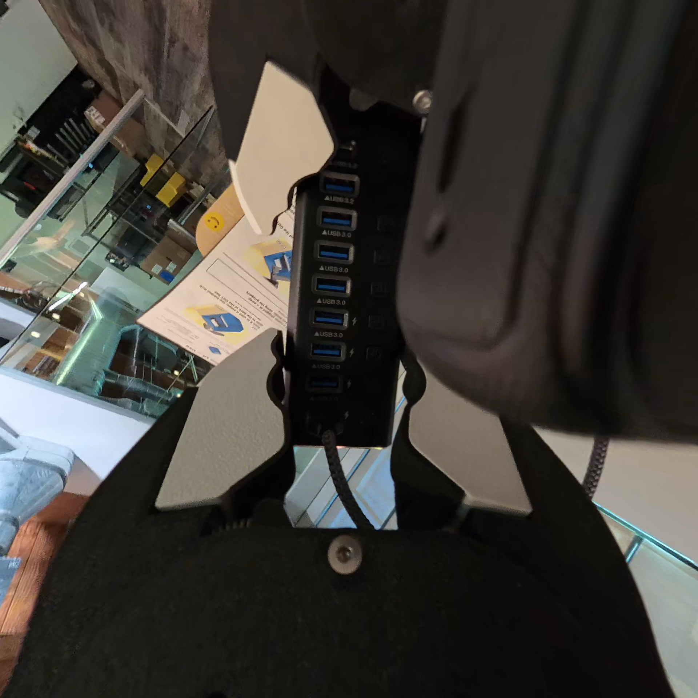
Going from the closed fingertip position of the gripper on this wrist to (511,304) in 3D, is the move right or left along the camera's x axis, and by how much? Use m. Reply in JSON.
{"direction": "right", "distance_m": 0.021}

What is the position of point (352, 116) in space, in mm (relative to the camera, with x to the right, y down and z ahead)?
(1, -91, 115)

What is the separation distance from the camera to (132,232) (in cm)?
497.3

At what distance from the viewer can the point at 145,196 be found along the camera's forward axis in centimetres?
476.9

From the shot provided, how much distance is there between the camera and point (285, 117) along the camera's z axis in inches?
3.48

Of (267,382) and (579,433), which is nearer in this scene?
(579,433)

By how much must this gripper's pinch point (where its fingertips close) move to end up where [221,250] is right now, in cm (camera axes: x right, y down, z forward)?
(-18.4, -13.5, 28.1)

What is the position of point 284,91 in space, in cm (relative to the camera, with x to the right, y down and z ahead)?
(-1.8, -7.2, 8.2)

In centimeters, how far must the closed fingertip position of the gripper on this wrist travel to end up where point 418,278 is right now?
10.7

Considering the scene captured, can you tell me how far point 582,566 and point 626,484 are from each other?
2969 millimetres

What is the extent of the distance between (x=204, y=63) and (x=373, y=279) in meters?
2.64

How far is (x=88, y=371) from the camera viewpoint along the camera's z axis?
11.312ft

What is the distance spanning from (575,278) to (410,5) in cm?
6.9

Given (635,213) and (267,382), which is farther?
(267,382)

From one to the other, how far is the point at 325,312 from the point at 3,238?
621.3cm

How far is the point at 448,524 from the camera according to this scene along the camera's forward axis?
66mm

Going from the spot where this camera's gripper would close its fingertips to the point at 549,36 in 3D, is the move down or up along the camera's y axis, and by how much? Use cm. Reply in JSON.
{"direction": "up", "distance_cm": 2.6}

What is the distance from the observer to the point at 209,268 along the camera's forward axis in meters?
0.44

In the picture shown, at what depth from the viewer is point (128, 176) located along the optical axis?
4720 millimetres

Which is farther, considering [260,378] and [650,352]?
[260,378]

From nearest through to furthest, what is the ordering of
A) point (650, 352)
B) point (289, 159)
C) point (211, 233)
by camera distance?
1. point (650, 352)
2. point (289, 159)
3. point (211, 233)

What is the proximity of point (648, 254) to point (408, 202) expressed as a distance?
0.10 meters

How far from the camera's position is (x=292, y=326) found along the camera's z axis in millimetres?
123

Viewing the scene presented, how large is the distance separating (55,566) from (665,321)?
0.10 meters

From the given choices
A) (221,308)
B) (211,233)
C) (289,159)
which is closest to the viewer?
(289,159)

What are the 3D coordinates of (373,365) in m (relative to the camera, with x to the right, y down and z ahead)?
(0.011, 0.007, 0.126)

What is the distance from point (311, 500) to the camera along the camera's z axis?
371.1 centimetres
